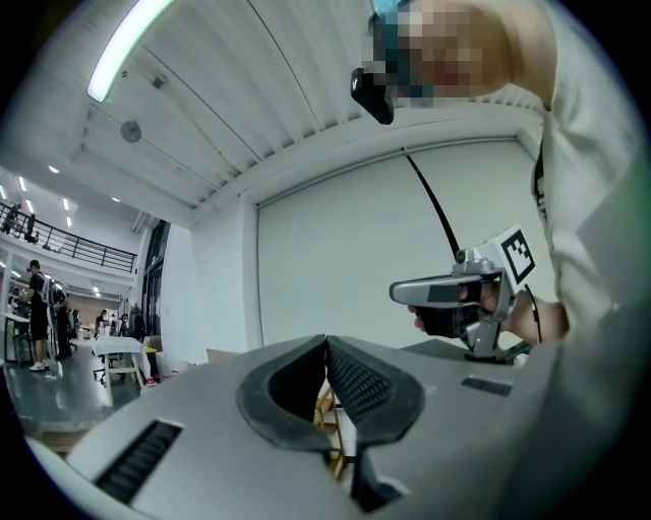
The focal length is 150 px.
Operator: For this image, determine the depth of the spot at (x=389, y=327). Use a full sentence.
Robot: The distance from the camera to the spot at (x=389, y=327) is 104 cm.
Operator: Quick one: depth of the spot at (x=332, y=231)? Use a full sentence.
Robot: Measured from the camera, the spot at (x=332, y=231) is 137 cm away.
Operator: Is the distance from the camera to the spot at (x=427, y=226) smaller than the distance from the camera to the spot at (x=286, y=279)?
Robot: yes
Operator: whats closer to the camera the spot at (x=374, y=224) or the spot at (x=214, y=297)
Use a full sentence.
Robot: Looking at the spot at (x=374, y=224) and the spot at (x=214, y=297), what sits nearer the lens is the spot at (x=374, y=224).
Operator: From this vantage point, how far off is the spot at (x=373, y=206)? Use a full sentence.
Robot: From the viewpoint of this photo, the spot at (x=373, y=206) is 130 cm away.
